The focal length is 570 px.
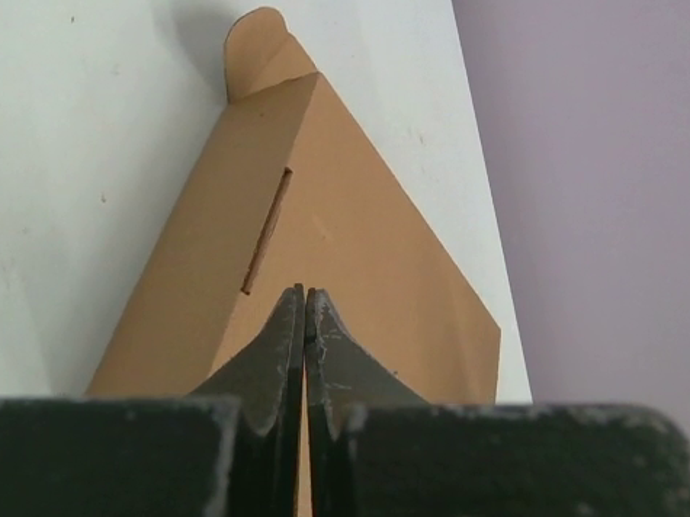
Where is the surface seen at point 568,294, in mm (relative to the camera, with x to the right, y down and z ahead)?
(279, 44, 729)

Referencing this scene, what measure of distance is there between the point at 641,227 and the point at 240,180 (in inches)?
22.64

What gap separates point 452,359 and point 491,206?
1.190ft

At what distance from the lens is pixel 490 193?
2.235 feet

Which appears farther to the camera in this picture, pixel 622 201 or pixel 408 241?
pixel 622 201

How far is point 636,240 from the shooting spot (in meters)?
0.68

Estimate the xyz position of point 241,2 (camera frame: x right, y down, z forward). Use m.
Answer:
(-0.059, -0.148, 0.317)

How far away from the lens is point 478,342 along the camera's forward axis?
0.40 metres

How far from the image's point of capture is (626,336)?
71.0 cm

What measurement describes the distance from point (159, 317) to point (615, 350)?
0.65 meters

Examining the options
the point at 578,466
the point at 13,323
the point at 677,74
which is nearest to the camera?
the point at 578,466

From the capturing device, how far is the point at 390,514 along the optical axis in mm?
31

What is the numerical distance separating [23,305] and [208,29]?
0.17 meters

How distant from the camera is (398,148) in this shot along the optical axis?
476 mm

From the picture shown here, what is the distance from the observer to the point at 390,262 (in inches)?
11.91

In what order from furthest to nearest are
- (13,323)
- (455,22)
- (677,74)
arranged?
1. (455,22)
2. (677,74)
3. (13,323)

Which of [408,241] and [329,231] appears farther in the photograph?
[408,241]

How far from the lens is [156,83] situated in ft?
0.84

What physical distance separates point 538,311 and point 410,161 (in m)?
0.36

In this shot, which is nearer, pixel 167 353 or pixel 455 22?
pixel 167 353

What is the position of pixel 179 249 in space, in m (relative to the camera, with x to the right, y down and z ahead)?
(-0.071, -0.004, 0.238)

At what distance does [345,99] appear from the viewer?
407 millimetres

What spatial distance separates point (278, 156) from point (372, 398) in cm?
17.5
